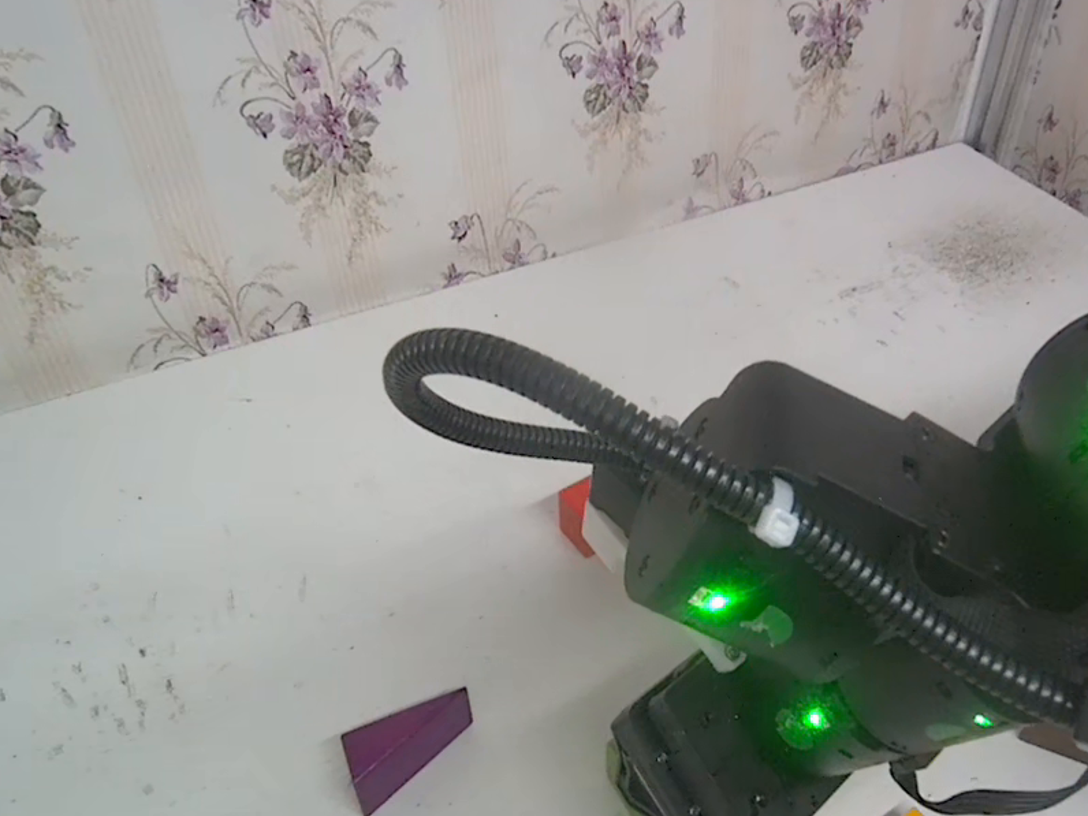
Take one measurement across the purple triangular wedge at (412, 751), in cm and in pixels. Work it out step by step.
Physical span ≈ 5.6 cm
Opposite edges: (349, 776), (464, 731)
Span in pixels = √((464 - 349)² + (776 - 731)²) = 123 px
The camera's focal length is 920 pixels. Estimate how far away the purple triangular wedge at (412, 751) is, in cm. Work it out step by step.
Depth = focal length × physical span / span in pixels = 920 × 5.6 / 123 = 41.9 cm
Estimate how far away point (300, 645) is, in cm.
47.7
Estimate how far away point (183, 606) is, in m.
0.49
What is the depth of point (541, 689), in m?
0.47
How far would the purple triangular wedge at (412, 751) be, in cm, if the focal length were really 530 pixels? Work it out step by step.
Depth = focal length × physical span / span in pixels = 530 × 5.6 / 123 = 24.1 cm
